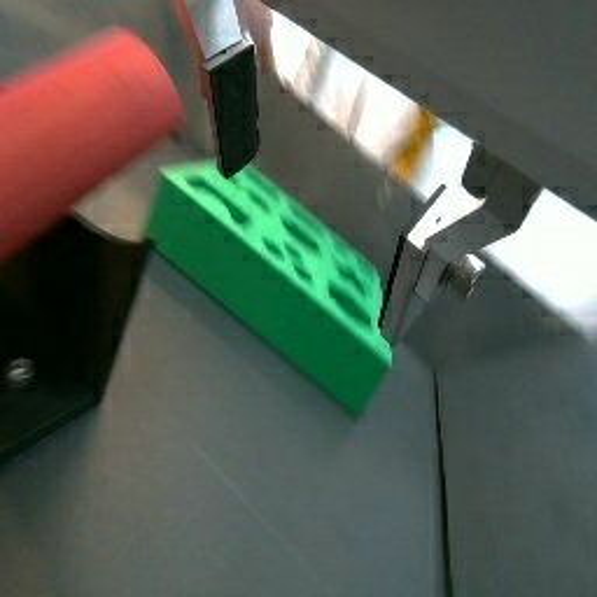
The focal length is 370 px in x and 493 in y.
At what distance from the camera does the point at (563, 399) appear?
35.8 cm
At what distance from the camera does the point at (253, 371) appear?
28.1 cm
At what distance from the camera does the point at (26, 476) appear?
14.5 cm
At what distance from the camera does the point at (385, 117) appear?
61.7 cm
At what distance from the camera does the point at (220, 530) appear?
17.7 cm
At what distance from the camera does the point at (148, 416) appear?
19.8 cm
